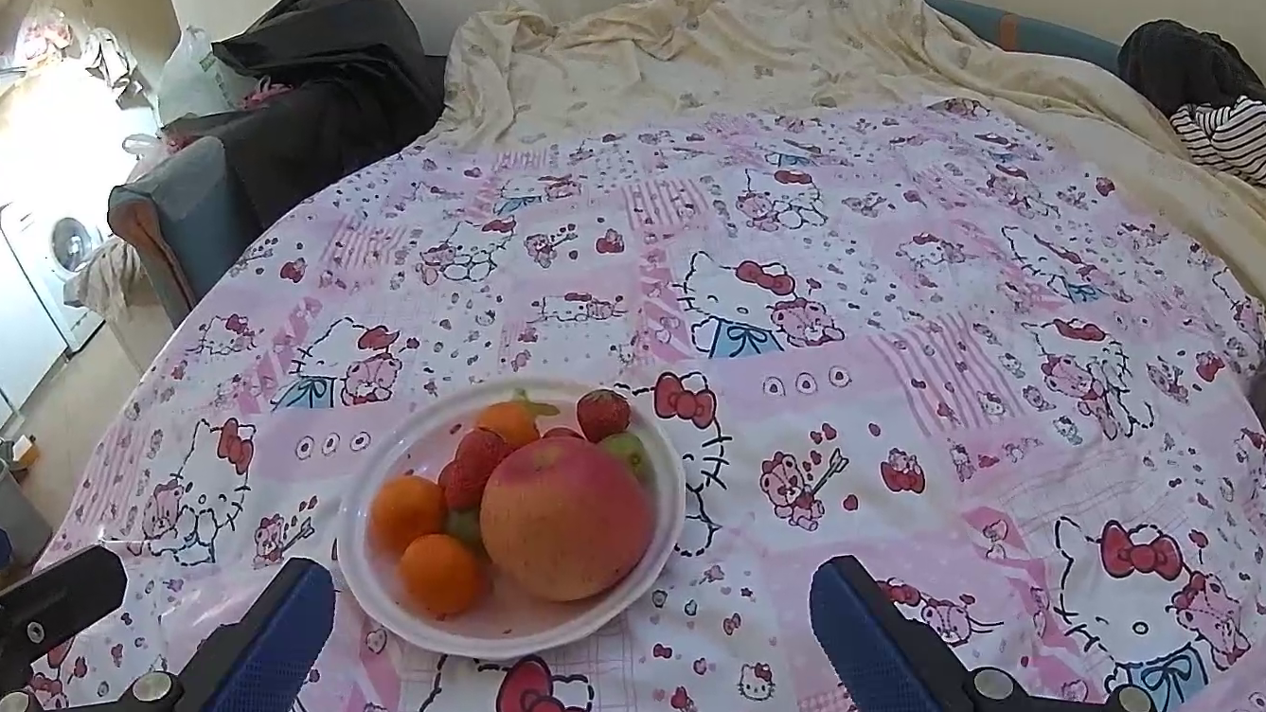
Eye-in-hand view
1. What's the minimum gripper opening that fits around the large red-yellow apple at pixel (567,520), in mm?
82 millimeters
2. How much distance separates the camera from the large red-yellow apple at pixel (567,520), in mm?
255 millimeters
